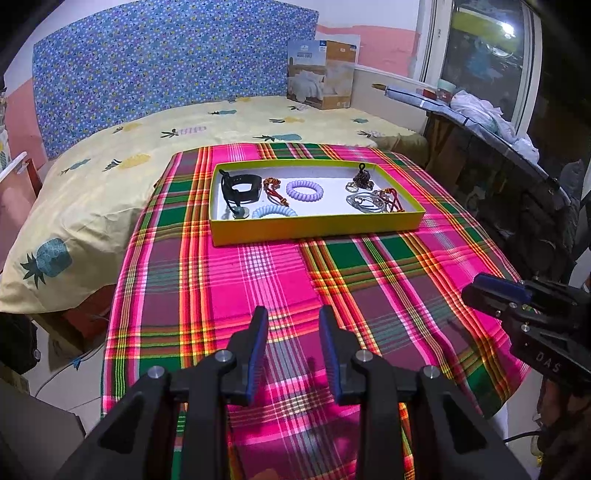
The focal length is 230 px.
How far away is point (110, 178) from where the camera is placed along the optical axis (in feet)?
1.513

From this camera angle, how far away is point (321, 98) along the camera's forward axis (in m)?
1.228

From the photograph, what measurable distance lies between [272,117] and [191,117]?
0.429 meters

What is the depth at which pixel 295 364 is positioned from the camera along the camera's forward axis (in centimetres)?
15.8

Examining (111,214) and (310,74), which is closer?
(111,214)

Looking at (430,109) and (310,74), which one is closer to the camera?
(430,109)

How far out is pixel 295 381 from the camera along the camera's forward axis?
148mm

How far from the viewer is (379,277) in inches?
9.00

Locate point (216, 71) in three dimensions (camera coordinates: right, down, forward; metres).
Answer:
(-0.472, -1.137, 1.016)

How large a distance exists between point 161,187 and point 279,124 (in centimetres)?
73.4

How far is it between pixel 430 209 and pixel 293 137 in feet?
1.866

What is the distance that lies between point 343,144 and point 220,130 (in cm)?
48.0

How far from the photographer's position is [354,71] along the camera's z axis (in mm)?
1185

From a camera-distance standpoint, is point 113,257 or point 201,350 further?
point 113,257

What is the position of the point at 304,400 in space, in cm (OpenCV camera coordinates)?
(0.8, 10.5, 13.7)

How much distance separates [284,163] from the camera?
1.111 feet

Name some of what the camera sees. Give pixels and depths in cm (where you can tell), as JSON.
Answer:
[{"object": "dark charm", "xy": [362, 177], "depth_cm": 35.0}, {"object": "cluttered ledge", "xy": [480, 118]}, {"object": "shallow yellow-green box", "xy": [317, 227], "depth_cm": 24.4}, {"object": "black watch band", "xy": [240, 188]}, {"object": "pineapple sheet", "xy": [110, 173], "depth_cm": 48.6}, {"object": "cardboard package", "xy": [321, 74], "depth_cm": 109.7}]

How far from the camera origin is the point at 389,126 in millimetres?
1107
